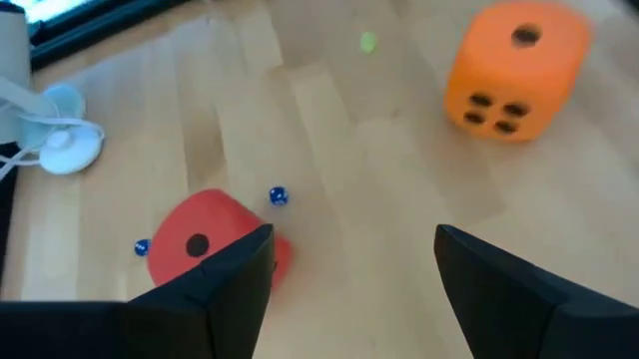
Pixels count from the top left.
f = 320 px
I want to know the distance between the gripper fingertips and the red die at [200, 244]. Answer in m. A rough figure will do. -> It measures 0.16 metres.
